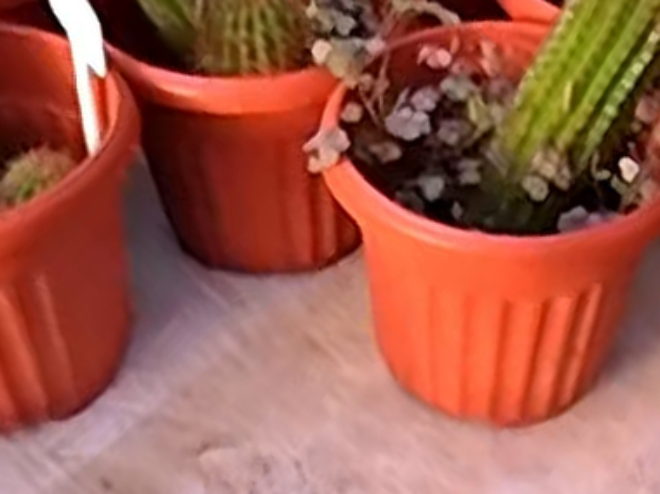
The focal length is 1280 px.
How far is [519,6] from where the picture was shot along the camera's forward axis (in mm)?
746

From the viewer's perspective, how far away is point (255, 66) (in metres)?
0.68

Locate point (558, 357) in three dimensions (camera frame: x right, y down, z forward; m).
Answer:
(0.119, 0.058, 0.662)

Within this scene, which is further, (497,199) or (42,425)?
(42,425)

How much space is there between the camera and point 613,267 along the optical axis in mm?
616

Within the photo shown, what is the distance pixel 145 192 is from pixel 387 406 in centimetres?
21.7

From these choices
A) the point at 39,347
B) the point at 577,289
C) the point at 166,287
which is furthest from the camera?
the point at 166,287

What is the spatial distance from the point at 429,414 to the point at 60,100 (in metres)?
0.27

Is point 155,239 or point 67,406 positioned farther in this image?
point 155,239

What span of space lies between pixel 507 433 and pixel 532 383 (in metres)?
0.04

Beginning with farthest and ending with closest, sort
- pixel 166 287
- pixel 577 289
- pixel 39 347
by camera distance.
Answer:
1. pixel 166 287
2. pixel 39 347
3. pixel 577 289

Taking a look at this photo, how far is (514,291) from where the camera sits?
610 millimetres

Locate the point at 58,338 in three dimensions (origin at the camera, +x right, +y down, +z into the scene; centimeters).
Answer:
(-13.7, 4.7, 68.4)

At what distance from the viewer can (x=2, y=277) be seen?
2.104ft

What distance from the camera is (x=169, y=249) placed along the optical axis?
0.83 m

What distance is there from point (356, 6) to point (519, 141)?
15.8cm

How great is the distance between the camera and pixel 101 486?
0.70m

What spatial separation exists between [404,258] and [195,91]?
156 mm

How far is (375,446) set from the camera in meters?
0.70

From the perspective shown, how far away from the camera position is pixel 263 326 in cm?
77.9

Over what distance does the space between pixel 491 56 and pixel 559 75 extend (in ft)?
0.16

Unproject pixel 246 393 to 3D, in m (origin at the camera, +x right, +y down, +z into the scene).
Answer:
(-0.046, 0.083, 0.737)

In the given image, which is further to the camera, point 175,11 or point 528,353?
point 175,11
